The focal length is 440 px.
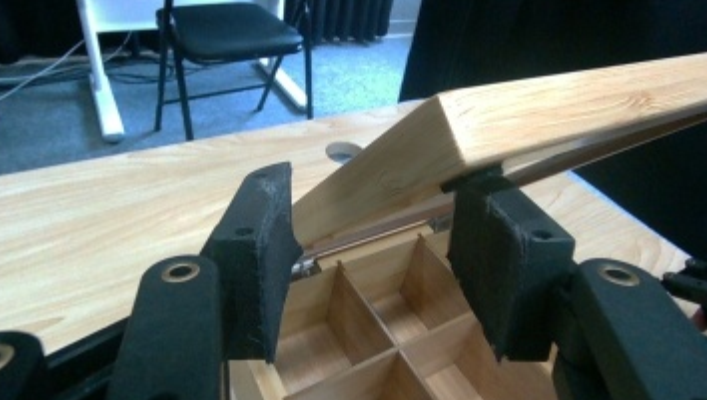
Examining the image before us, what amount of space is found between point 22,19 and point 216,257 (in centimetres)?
223.7

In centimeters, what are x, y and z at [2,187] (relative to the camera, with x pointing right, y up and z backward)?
(-33.5, 1.2, -39.6)

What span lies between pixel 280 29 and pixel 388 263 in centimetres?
117.3

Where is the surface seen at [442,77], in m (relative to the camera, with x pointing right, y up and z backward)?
(0.299, 0.417, -1.471)

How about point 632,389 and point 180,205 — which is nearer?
point 632,389

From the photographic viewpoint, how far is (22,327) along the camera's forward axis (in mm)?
296

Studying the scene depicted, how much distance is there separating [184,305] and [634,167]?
1.311 m

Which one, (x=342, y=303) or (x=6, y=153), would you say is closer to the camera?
(x=342, y=303)

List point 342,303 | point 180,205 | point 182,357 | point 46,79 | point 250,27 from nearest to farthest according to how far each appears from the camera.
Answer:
point 182,357, point 342,303, point 180,205, point 250,27, point 46,79

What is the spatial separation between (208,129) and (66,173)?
1191mm

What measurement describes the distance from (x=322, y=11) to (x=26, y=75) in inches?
55.37

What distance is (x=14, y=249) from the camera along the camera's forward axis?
1.132 ft

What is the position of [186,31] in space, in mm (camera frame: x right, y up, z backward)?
(-476, 481, -1197)

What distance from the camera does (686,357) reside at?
5.6 cm

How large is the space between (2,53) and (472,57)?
1.872 meters

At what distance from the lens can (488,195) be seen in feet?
0.290

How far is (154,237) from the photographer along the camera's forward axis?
37.9 centimetres

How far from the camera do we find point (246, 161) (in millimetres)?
486

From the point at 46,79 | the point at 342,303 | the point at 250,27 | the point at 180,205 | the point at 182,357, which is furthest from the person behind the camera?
the point at 46,79

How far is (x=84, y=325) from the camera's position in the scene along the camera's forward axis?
306 millimetres

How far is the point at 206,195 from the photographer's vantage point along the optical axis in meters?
0.433

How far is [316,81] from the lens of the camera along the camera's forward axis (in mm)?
2046

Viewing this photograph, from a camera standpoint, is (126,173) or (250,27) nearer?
(126,173)
